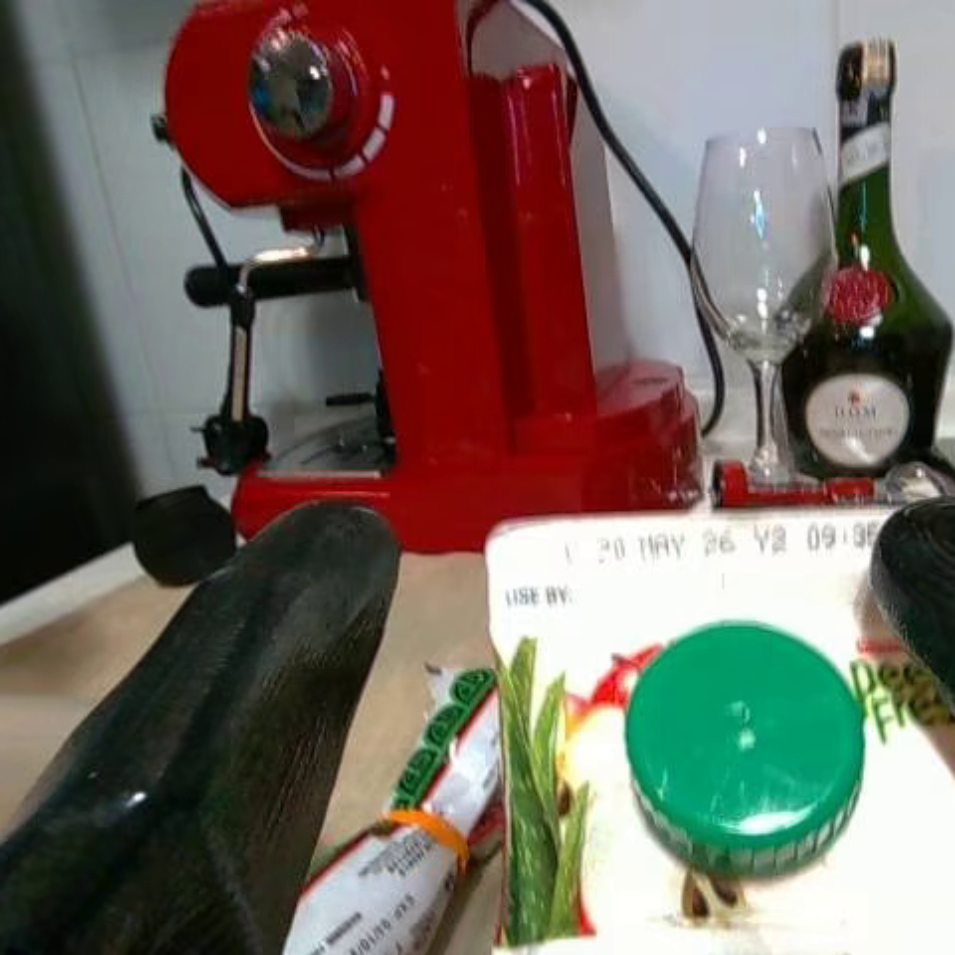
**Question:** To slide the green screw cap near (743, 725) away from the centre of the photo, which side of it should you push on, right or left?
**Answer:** left

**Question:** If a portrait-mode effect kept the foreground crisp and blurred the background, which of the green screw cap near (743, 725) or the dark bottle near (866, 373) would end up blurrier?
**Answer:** the dark bottle

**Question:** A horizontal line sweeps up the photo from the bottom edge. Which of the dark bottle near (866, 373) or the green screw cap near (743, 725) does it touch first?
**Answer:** the green screw cap

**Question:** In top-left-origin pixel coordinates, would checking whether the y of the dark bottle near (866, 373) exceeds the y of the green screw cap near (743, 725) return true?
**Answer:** no

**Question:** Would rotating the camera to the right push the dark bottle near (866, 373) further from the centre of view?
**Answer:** no

